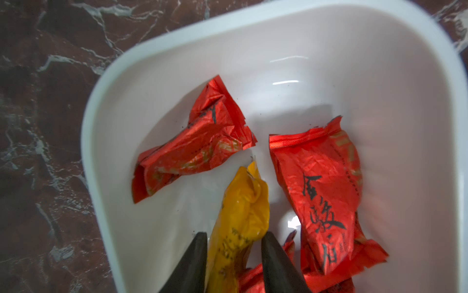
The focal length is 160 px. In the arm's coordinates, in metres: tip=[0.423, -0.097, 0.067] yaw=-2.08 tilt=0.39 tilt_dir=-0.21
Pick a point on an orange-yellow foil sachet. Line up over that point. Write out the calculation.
Orange-yellow foil sachet: pixel (241, 226)
Where the gripper would land: (233, 238)
Offset right in the picture: about 0.005 m
Offset up in the picture: about 0.011 m
Picture right, in the arm's axes = (cos(yaw), sin(yaw)) = (cos(-2.08), sin(-2.08)) = (-0.487, -0.873)
Picture up, in the arm's axes = (-sin(yaw), cos(yaw)) = (0.873, -0.487)
Move = offset right * picture right + offset up * picture up = 0.005 * (-0.487, -0.873) + 0.011 * (0.873, -0.487) = (0.007, -0.010) m
New position = tip + move = (0.423, -0.097) + (0.007, -0.010) = (0.430, -0.107) m
Distance to move = sqrt(0.007^2 + (-0.010)^2) = 0.012 m
Lined up to begin with (within 0.02 m)? 0.012 < 0.02, so yes
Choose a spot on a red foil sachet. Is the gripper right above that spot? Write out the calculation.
Red foil sachet: pixel (217, 134)
Where the gripper would land: (233, 238)
Offset right in the picture: about -0.015 m
Offset up in the picture: about 0.055 m
Picture right, in the arm's axes = (cos(yaw), sin(yaw)) = (cos(-2.08), sin(-2.08)) = (-0.487, -0.873)
Picture up, in the arm's axes = (-sin(yaw), cos(yaw)) = (0.873, -0.487)
Move = offset right * picture right + offset up * picture up = -0.015 * (-0.487, -0.873) + 0.055 * (0.873, -0.487) = (0.055, -0.014) m
New position = tip + move = (0.423, -0.097) + (0.055, -0.014) = (0.478, -0.111) m
Distance to move = sqrt(0.055^2 + (-0.014)^2) = 0.057 m
Lined up (within 0.02 m)? 0.057 >= 0.02, so no
